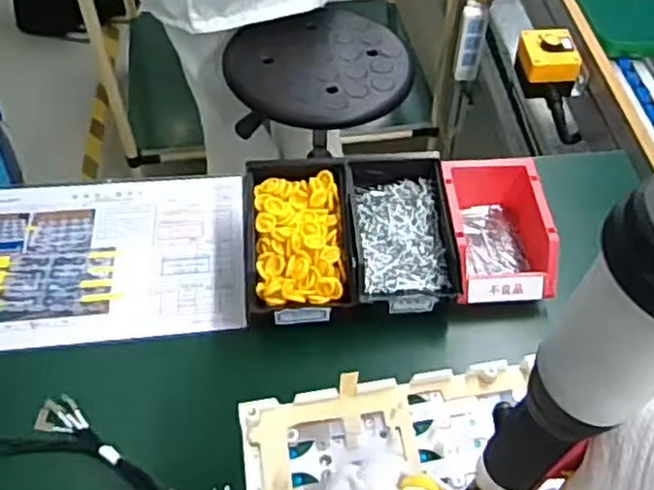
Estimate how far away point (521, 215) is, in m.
0.725
